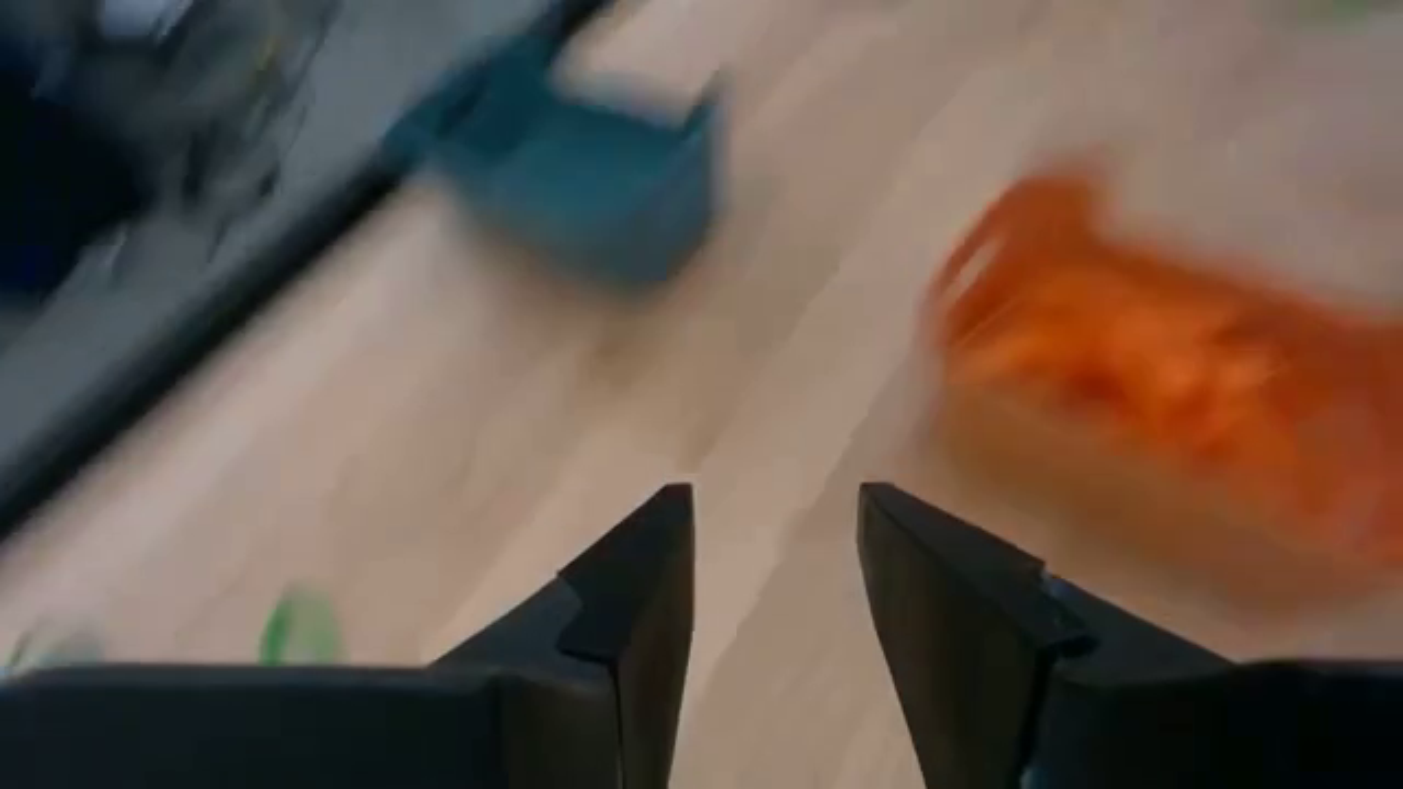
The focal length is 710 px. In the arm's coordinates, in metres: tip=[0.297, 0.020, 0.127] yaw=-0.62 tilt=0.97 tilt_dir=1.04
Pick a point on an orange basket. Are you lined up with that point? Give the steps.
Orange basket: at (1160, 375)
Where the gripper would land, going straight down: (794, 712)
Error right in the image ≈ 0.121 m
Error up in the image ≈ 0.087 m
Image right, in the arm's axes = (cos(yaw), sin(yaw)) = (cos(-0.62), sin(-0.62)) = (0.814, -0.581)
Image up, in the arm's axes = (-sin(yaw), cos(yaw)) = (0.581, 0.814)
Move = error right × image right + error up × image up = 0.121 × (0.814, -0.581) + 0.087 × (0.581, 0.814) = (0.149, 0.001) m
Target = tip + move = (0.297, 0.020) + (0.149, 0.001) = (0.446, 0.021) m
Length of the move = √(0.149² + 0.001²) = 0.149 m
Lined up (within 0.02 m)? 0.149 ≥ 0.02, so no
